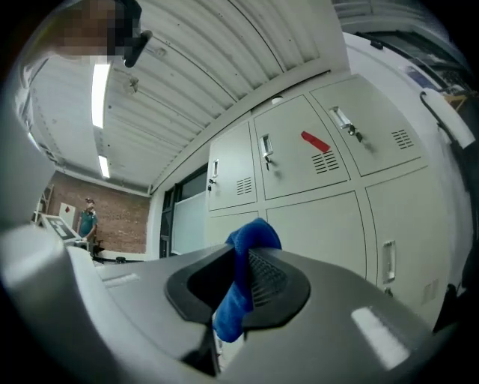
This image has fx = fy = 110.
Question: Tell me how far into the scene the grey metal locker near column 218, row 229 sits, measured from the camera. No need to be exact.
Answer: 45 cm

